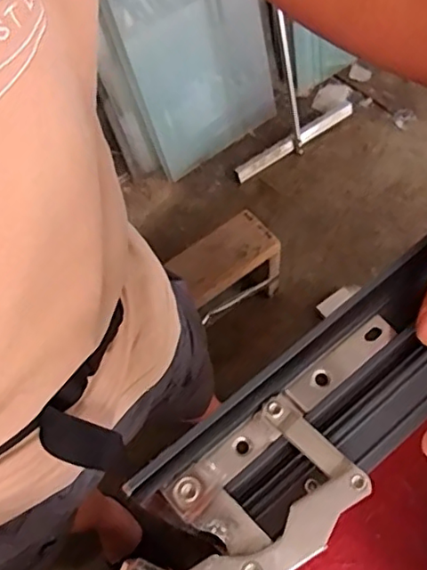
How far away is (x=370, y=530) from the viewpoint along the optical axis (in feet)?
1.769

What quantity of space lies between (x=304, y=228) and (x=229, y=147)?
387mm

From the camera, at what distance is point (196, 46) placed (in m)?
2.081

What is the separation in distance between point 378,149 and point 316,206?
11.83 inches

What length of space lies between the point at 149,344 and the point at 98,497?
75.2 cm

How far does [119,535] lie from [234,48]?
1.585 metres

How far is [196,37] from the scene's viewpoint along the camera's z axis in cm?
208.1

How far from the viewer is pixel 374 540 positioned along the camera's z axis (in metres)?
0.532

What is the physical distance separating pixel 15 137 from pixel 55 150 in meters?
0.021

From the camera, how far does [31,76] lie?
241 mm

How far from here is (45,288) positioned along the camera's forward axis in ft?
1.006

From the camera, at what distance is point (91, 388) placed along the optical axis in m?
0.415

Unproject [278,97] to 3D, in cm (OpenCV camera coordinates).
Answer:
(21.5, -60.9, 190.9)

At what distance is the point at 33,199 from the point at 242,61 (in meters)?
1.869

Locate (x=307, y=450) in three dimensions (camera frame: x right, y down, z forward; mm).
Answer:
(42, 74, 249)

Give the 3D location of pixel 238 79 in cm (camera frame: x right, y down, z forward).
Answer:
(8.7, -69.9, 200.3)

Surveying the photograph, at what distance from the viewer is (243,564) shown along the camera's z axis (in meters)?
0.225

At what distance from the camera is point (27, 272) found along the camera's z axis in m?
0.292
